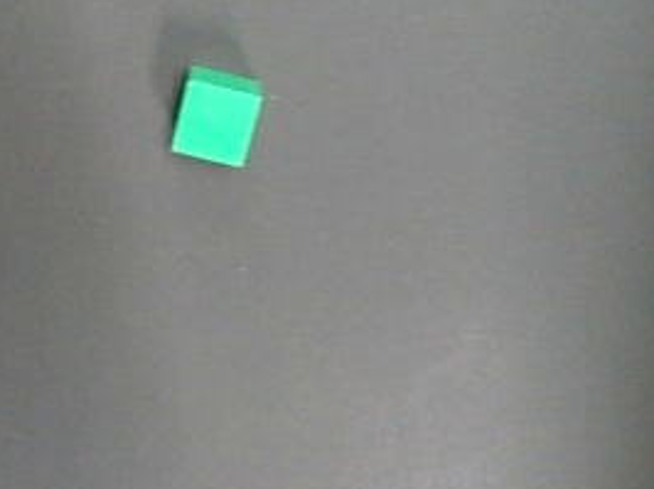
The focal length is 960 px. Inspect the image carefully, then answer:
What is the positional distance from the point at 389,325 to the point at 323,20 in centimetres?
17.2

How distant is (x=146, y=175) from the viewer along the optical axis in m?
0.50

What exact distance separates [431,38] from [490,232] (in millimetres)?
110

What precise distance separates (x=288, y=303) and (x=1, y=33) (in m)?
0.21

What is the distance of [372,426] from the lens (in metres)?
0.57

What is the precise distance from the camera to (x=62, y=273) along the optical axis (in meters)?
0.52

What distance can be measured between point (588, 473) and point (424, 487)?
3.93 inches

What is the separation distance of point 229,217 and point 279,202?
2.7cm

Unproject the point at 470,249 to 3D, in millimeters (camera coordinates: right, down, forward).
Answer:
(76, 4, 538)

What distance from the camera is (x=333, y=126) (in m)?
0.51

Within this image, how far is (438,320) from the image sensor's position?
1.809 ft

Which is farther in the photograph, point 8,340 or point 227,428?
point 227,428

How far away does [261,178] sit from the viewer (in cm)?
51.0

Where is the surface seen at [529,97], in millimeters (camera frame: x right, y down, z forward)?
(99, -73, 511)

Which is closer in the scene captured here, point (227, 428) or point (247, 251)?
point (247, 251)

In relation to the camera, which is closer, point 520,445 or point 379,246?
point 379,246

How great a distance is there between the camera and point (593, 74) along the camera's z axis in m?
0.51

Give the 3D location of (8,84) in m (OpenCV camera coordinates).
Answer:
(-0.162, -0.082, 0.476)

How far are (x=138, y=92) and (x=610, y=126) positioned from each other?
24.2 cm

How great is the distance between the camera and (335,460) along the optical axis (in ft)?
1.90

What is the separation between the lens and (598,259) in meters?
0.55
